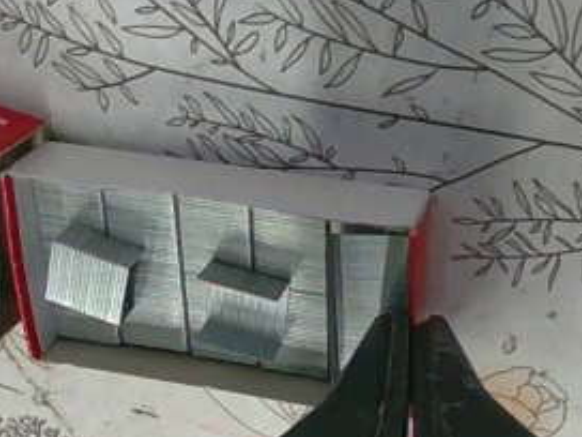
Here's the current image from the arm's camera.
From where the picture was taken, the spot at pixel (56,354) is about 16.7 cm away.
Of the spot at pixel (302,393) and the spot at pixel (7,393), nearest the camera position is the spot at pixel (302,393).
The camera is separated from the spot at pixel (495,129) by 13.5 cm.
